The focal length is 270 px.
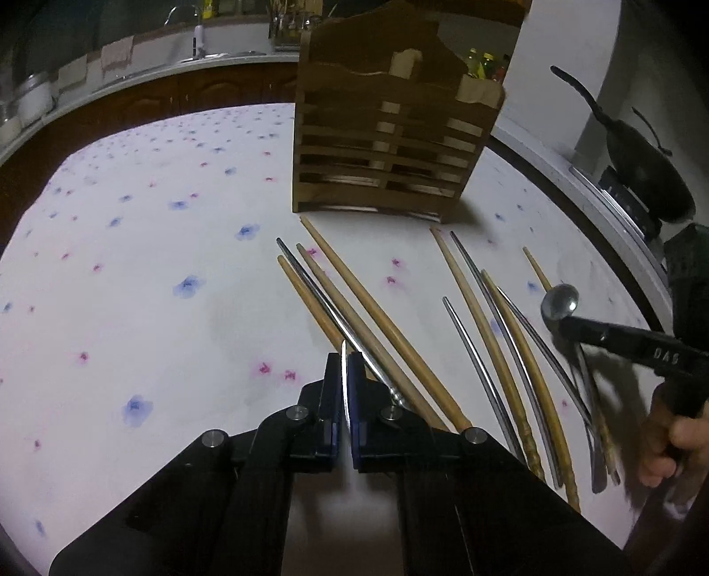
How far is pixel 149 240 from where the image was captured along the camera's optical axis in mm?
165

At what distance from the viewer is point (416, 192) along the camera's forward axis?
20.5cm

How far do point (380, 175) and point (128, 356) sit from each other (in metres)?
0.205

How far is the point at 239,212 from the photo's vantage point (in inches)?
7.73

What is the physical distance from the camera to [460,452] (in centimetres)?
6.3

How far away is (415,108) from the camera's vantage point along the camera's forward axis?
14.6cm

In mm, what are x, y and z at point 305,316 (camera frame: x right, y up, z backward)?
(-20, -14, -150)

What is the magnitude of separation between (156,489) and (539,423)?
19.4cm

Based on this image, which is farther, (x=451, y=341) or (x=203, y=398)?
(x=451, y=341)

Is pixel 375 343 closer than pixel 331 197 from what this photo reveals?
Yes

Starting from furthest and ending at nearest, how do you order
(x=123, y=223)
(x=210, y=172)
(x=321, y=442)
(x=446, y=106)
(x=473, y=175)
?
(x=473, y=175) > (x=210, y=172) > (x=123, y=223) > (x=446, y=106) > (x=321, y=442)

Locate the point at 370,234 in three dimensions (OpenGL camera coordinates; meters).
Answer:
(0.022, 0.043, -0.202)

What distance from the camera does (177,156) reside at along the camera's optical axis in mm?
246

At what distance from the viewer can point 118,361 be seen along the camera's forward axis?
0.110 meters

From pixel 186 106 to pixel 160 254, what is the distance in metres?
1.090

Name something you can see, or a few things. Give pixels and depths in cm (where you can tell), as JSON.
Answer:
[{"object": "dark pan", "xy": [642, 168]}, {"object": "thin metal utensil", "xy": [344, 390]}, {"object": "wooden utensil holder", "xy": [390, 146], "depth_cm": 17.1}, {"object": "floral tablecloth", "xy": [132, 265], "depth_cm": 14.9}]

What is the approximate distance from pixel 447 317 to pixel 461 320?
1.0 centimetres

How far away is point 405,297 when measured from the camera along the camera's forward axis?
170 mm
